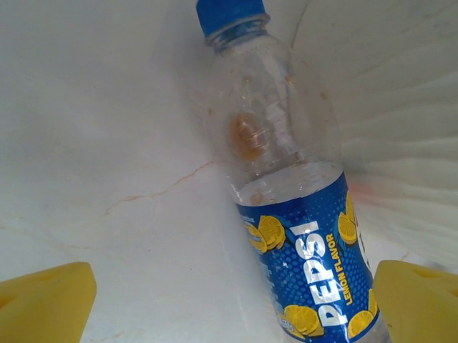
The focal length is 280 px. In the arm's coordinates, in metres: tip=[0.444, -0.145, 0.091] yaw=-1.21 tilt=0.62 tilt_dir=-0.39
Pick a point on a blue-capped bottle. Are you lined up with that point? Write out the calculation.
Blue-capped bottle: at (269, 124)
Where the gripper would land, going straight down: (180, 233)
Error right in the image ≈ 0.031 m
Error up in the image ≈ 0.056 m
Image right, in the arm's axes = (cos(yaw), sin(yaw)) = (cos(-1.21), sin(-1.21)) = (0.353, -0.936)
Image up, in the arm's axes = (-sin(yaw), cos(yaw)) = (0.936, 0.353)
Move = error right × image right + error up × image up = 0.031 × (0.353, -0.936) + 0.056 × (0.936, 0.353) = (0.063, -0.009) m
Target = tip + move = (0.444, -0.145) + (0.063, -0.009) = (0.507, -0.154) m
Length of the move = √(0.063² + (-0.009)²) = 0.064 m
Lined up (within 0.02 m)? 0.064 ≥ 0.02, so no
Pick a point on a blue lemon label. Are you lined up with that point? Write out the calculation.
Blue lemon label: at (305, 239)
Where the gripper would land, going straight down: (180, 233)
Error right in the image ≈ 0.040 m
Error up in the image ≈ 0.005 m, ignoring height (the point only appears below the landing spot because of the viewpoint)
Image right, in the arm's axes = (cos(yaw), sin(yaw)) = (cos(-1.21), sin(-1.21)) = (0.353, -0.936)
Image up, in the arm's axes = (-sin(yaw), cos(yaw)) = (0.936, 0.353)
Move = error right × image right + error up × image up = 0.040 × (0.353, -0.936) + 0.005 × (0.936, 0.353) = (0.019, -0.036) m
Target = tip + move = (0.444, -0.145) + (0.019, -0.036) = (0.463, -0.181) m
Length of the move = √(0.019² + (-0.036)²) = 0.041 m
Lined up (within 0.02 m)? 0.041 ≥ 0.02, so no
